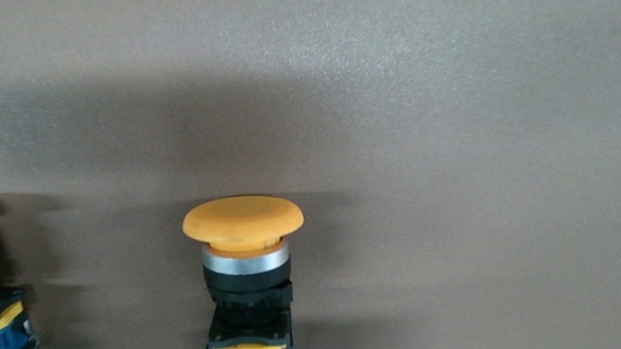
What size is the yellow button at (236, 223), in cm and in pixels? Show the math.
True size ≈ 3.9 cm
Endpoints: (183, 228), (302, 219)
Size in the image = sqrt((302 - 183)^2 + (228 - 219)^2) = 119 px
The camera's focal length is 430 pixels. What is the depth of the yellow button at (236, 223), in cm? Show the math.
Distance = focal length * true size / size in the image = 430 * 3.9 / 119 = 14.1 cm
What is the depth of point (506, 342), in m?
0.176
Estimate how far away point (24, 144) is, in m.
0.153
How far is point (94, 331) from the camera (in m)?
0.176
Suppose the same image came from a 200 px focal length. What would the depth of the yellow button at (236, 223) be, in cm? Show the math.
Distance = focal length * true size / size in the image = 200 * 3.9 / 119 = 6.6 cm
